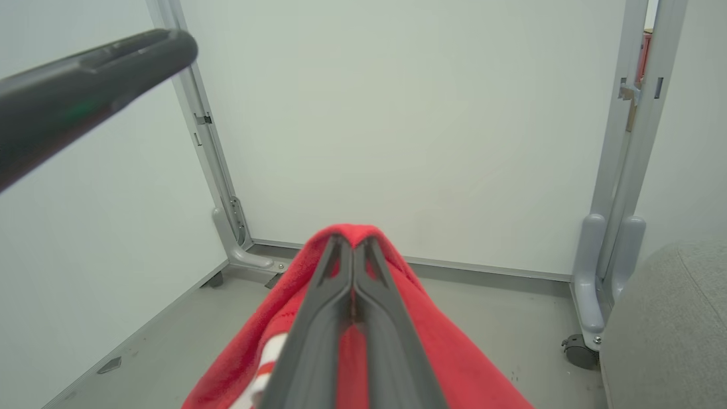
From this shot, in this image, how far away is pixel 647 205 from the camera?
65.4cm

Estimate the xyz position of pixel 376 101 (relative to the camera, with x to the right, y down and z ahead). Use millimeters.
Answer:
(28, -235, 753)

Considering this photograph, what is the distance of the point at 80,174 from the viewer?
0.60 m

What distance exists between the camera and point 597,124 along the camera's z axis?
0.63 m

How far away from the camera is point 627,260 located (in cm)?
68.9

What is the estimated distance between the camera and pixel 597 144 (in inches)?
25.31

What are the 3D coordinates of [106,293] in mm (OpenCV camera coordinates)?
(-561, 196, 657)

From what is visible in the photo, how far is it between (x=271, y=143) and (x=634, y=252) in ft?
2.88

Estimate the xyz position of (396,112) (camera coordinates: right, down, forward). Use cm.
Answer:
(7.4, -20.8, 74.7)

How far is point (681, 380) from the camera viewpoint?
30.8 cm

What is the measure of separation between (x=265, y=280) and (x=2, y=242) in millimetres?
608

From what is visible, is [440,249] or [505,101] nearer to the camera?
[505,101]

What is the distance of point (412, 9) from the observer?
65.1cm

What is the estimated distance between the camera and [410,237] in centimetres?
87.3

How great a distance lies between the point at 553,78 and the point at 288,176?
664mm

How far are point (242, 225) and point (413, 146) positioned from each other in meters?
0.64

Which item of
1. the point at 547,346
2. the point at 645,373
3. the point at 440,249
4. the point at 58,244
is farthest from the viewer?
the point at 440,249

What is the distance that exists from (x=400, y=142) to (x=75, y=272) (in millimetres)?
744

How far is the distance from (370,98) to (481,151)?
27.2 cm

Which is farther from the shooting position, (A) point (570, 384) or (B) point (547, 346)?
(B) point (547, 346)

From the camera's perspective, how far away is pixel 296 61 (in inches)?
30.56

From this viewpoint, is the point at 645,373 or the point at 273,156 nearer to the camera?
the point at 645,373

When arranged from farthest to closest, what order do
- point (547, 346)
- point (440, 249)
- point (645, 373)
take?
point (440, 249) → point (547, 346) → point (645, 373)
